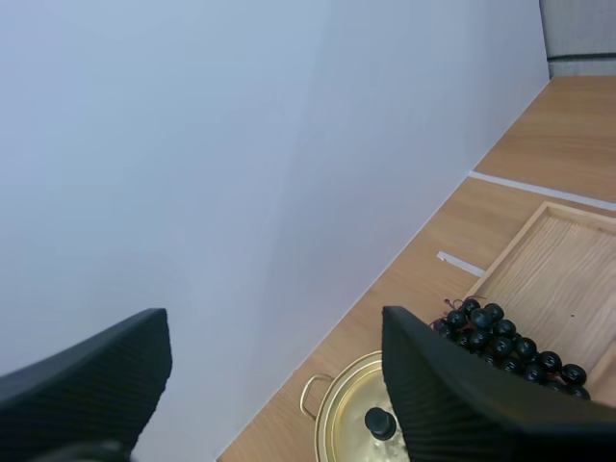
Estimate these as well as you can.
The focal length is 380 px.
- Compute the depth of the pot at (x=346, y=419) in camera coordinates.
A) 783 mm B) 537 mm C) 368 mm D) 1142 mm
- C
- How far away from the viewer does the surface at (x=582, y=249) sit?
A) 64 mm B) 224 mm C) 120 mm D) 417 mm
- D
- Checking: how far is the surface at (x=307, y=405) from the surface at (x=263, y=412)?
A) 133 mm B) 67 mm
- B
- Kindly provide the distance between the surface at (x=581, y=258) and the pot at (x=346, y=419).
A) 65 mm B) 142 mm C) 311 mm
- C
- If I'm looking through this camera, how far away is the surface at (x=263, y=412)?
A) 495 mm B) 1004 mm
- A
- Could you estimate how far the surface at (x=363, y=361) is from the camera?
A) 850 mm B) 401 mm C) 189 mm
- B
- I'm wondering how far the surface at (x=363, y=361) is from the surface at (x=202, y=217).
A) 606 mm B) 370 mm C) 226 mm
- C
